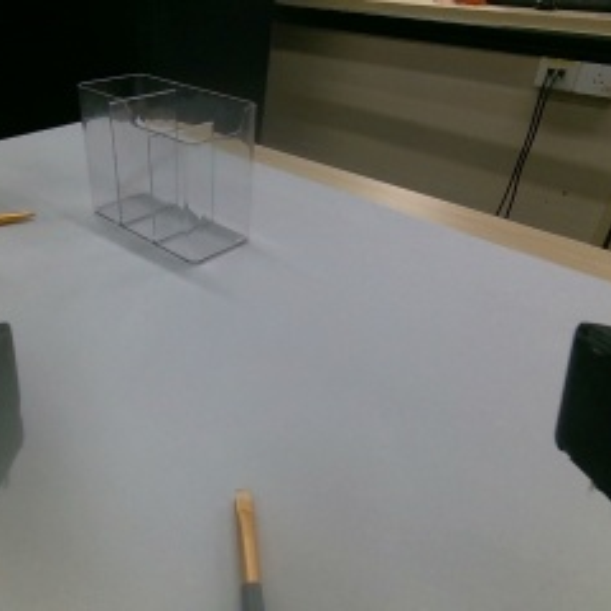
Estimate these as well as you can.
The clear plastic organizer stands 9cm high.
